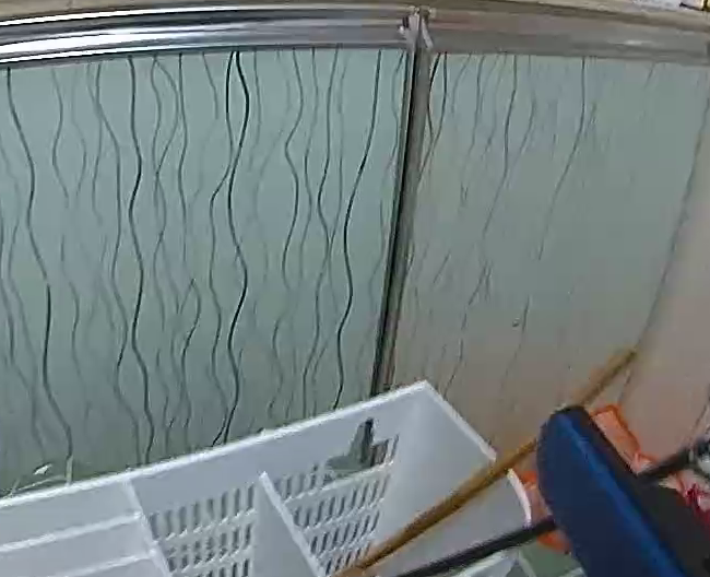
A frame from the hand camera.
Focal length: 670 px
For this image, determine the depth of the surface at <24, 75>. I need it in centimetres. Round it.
roughly 46 cm
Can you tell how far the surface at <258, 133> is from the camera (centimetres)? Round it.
roughly 56 cm
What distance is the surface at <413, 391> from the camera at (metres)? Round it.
roughly 0.29 m
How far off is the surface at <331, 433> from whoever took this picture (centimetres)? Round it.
roughly 28 cm
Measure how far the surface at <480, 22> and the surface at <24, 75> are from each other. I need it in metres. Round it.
roughly 0.40 m
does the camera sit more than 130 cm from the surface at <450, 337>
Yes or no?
no
